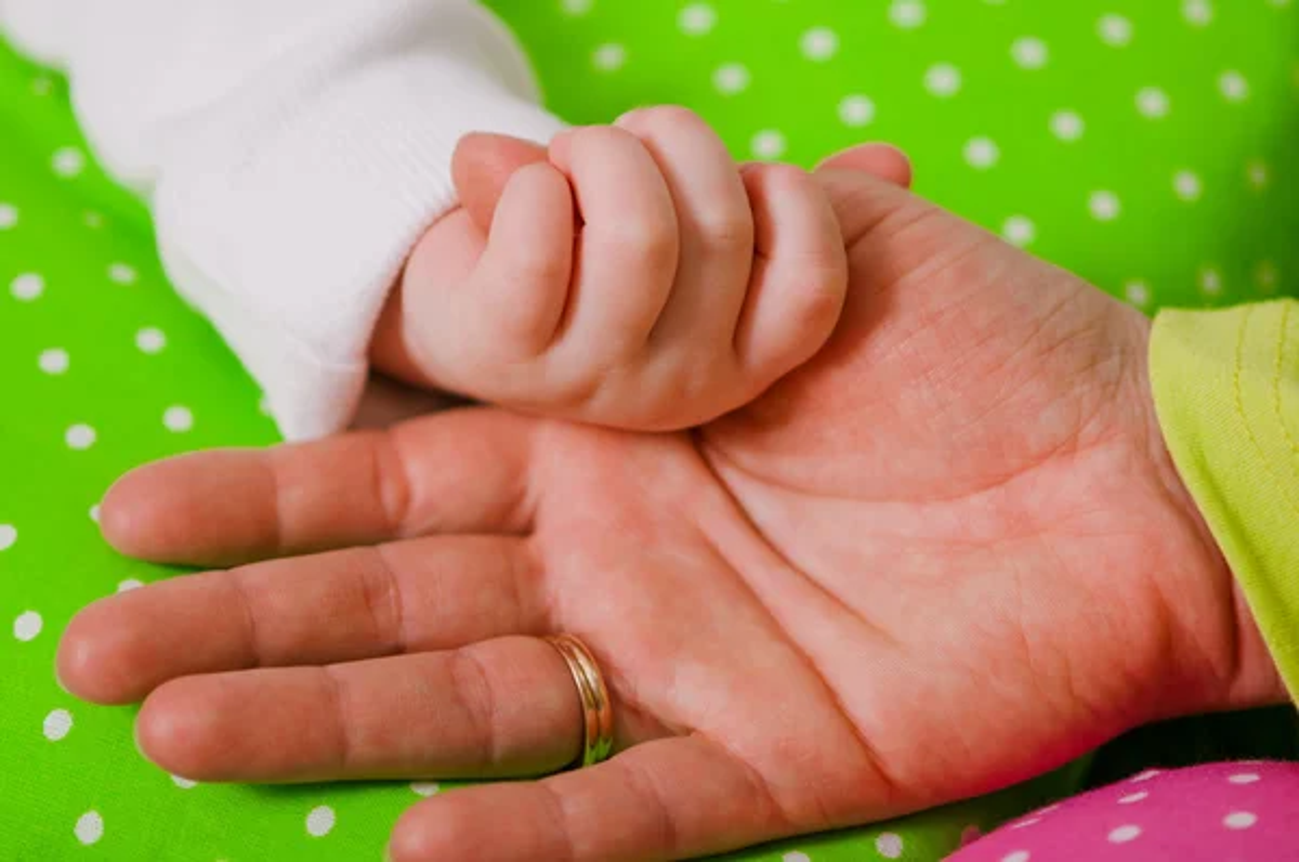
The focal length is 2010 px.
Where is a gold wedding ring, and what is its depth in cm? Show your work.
Location: (587, 698)
Edge pixels: (570, 635), (605, 759)
Span in the image = √((605 − 570)² + (759 − 635)²) = 129 px
Actual span ≈ 2.0 cm
Distance = focal length × actual span / span in the image = 2010 × 2.0 / 129 = 31.2 cm
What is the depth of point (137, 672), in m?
0.297
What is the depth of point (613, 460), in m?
0.343
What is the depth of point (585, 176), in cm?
30.5
